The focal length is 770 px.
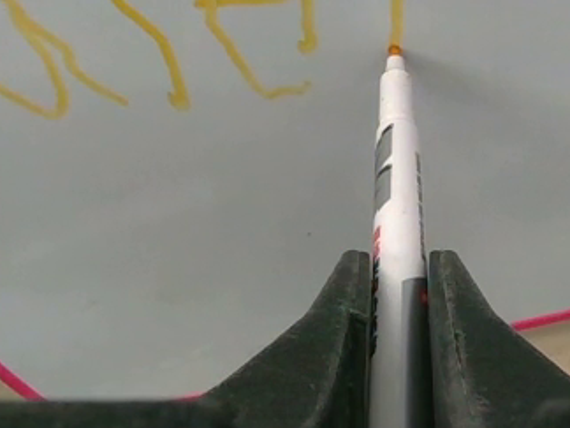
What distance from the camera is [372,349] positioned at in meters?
0.113

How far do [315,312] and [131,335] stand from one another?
0.190 metres

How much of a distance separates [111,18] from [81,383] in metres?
0.171

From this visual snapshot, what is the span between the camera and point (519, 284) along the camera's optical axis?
0.887 ft

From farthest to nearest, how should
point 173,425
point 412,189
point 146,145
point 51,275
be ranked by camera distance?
point 51,275 → point 146,145 → point 412,189 → point 173,425

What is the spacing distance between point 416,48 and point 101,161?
0.094 metres

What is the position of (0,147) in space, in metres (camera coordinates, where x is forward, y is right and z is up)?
(0.220, -0.075, 0.018)

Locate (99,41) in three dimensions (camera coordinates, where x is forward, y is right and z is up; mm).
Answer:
(192, -44, 42)

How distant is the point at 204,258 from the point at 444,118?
0.304ft

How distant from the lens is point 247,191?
0.762ft

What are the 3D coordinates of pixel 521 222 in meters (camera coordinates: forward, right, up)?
(0.243, 0.078, -0.003)

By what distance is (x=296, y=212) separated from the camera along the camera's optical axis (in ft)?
0.788

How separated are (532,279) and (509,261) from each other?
1.5 centimetres

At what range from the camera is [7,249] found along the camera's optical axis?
0.253 meters

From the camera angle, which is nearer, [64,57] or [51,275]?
[64,57]

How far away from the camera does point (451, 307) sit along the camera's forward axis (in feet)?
0.357

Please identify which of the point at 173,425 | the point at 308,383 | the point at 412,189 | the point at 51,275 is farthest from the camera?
the point at 51,275

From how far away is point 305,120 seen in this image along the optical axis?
21.0 centimetres

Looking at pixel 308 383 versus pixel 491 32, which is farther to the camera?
pixel 491 32

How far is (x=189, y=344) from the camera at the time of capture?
0.965ft

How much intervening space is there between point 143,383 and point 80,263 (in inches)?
2.98

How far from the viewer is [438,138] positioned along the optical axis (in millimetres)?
215

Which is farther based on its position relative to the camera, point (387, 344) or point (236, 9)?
point (236, 9)
